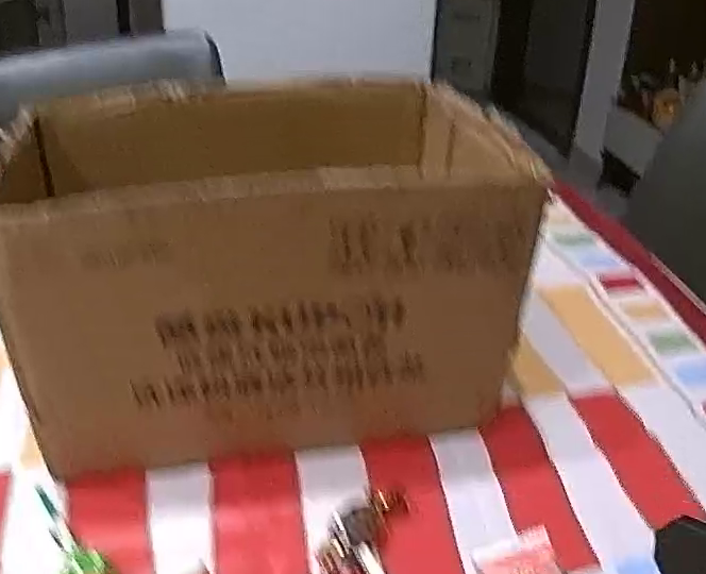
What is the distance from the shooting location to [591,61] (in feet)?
8.734

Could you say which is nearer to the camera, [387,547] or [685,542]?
[685,542]

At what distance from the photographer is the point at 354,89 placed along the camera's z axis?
0.371 m

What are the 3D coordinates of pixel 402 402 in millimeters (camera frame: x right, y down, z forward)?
(24, 56, 315)

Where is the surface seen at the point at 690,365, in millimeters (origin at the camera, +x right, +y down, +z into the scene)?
(237, 44, 414)

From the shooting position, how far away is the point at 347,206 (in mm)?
246

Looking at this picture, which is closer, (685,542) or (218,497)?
(685,542)

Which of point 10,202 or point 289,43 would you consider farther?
point 289,43

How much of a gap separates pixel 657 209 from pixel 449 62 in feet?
9.662

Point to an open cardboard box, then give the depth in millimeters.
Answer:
[259, 298], 261 millimeters

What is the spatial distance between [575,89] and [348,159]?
2800mm

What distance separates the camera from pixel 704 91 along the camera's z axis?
2.619ft

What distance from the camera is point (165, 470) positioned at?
0.309 meters

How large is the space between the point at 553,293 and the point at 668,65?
96.28 inches

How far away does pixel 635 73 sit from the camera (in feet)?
7.875

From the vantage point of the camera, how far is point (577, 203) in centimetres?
62.4

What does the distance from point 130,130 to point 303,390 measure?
180mm

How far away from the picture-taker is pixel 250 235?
24.4 cm
